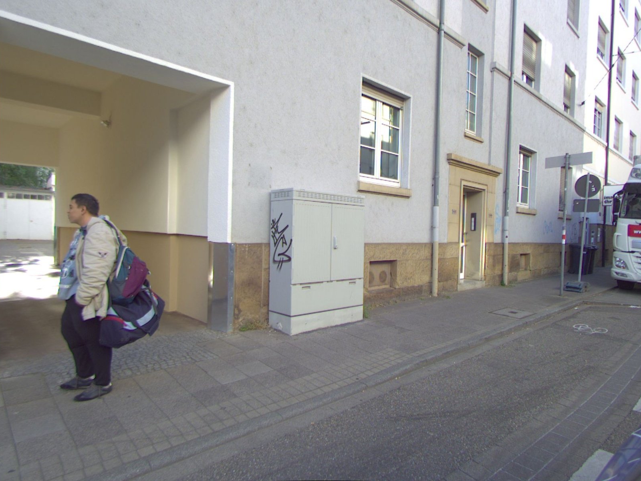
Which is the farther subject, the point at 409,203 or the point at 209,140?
the point at 409,203

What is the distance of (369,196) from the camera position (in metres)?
6.93

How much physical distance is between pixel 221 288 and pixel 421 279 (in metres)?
4.41

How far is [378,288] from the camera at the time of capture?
7.28m

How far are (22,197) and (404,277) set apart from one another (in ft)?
84.8

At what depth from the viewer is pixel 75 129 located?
1082 cm

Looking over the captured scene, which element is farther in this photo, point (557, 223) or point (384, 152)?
point (557, 223)

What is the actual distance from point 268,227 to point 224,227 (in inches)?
25.3

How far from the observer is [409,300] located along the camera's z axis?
7601mm

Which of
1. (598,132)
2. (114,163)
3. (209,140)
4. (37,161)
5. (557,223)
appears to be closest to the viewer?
(209,140)

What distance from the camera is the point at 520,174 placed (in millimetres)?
11318

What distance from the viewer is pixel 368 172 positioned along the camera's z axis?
717 cm

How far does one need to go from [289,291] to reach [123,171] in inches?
188

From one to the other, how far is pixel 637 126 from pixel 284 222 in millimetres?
26019

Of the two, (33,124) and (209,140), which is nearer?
(209,140)

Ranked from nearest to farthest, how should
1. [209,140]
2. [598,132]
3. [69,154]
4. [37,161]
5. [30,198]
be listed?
[209,140] → [69,154] → [37,161] → [598,132] → [30,198]

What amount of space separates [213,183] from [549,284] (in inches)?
376

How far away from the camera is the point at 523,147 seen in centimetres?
1175

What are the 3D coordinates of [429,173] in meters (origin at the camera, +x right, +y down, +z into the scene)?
(2.24, -1.32, 8.15)

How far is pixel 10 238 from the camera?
2393 centimetres

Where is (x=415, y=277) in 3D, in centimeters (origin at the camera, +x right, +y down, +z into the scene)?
(189, 70, 786)

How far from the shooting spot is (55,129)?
12.5 meters

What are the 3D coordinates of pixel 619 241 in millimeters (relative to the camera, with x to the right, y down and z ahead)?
(8142, 30, 10703)
